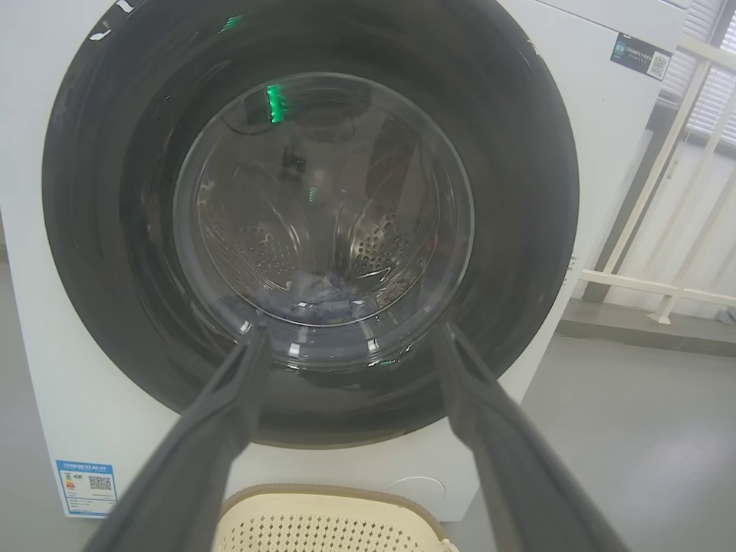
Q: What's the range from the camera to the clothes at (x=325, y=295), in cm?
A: approx. 40.9 centimeters
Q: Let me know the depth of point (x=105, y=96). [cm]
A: approx. 27.5 centimeters
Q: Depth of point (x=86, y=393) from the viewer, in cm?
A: approx. 39.6 centimeters
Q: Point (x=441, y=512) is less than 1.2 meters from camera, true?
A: yes
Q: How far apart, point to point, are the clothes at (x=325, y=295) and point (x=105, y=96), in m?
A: approx. 0.255 meters
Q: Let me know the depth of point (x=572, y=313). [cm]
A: approx. 151.0 centimeters
